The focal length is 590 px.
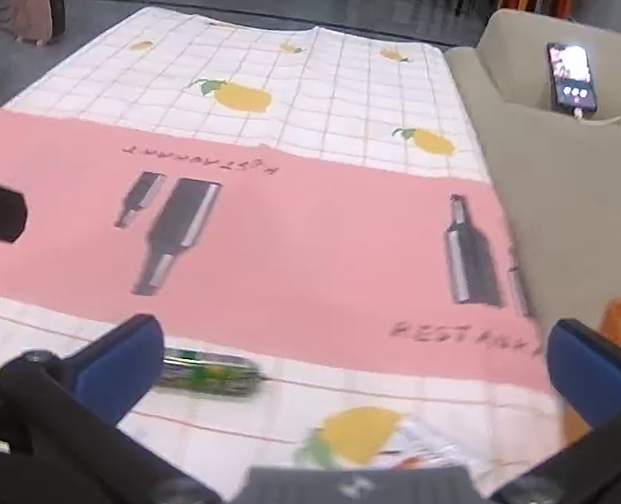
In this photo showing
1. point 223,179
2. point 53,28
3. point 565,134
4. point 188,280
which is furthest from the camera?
point 53,28

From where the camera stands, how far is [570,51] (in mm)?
940

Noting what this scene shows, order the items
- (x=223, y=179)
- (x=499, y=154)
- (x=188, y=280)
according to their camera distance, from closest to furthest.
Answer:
(x=188, y=280) < (x=223, y=179) < (x=499, y=154)

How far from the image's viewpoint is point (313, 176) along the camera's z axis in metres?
0.618

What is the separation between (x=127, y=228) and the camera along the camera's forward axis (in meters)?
0.509

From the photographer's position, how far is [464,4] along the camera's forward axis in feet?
10.478

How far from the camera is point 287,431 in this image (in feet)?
1.202

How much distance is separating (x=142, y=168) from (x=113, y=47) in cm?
37.9

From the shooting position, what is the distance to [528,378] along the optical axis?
16.63 inches

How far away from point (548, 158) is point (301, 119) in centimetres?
32.4

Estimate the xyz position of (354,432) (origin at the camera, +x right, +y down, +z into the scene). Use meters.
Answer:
(0.026, 0.116, 0.370)

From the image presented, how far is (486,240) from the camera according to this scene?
56.0cm

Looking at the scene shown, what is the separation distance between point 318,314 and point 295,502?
0.399 metres

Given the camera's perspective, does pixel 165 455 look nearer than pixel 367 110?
Yes

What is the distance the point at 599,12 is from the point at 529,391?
2.453 meters

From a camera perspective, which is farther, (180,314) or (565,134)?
(565,134)

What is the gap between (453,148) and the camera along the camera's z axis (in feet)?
2.323

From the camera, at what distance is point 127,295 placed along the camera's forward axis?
1.458 feet

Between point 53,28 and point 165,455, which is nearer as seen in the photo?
point 165,455

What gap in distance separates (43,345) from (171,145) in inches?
12.13

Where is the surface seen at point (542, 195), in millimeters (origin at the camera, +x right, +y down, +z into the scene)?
(263, -61, 645)

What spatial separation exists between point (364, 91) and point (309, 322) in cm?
47.7

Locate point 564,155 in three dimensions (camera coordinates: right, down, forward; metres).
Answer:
(0.338, -0.124, 0.742)
